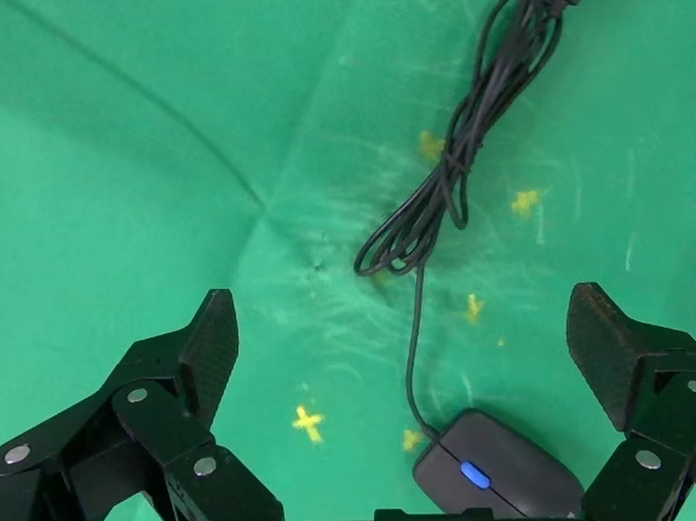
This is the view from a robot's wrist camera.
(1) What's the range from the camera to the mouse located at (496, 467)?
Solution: 28.6 centimetres
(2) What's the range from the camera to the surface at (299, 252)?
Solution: 24.6 centimetres
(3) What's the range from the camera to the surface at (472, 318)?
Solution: 27.2 centimetres
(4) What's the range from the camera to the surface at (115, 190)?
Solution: 22.4 centimetres
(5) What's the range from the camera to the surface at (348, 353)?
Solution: 26.3 centimetres
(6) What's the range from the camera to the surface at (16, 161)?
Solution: 21.5 centimetres
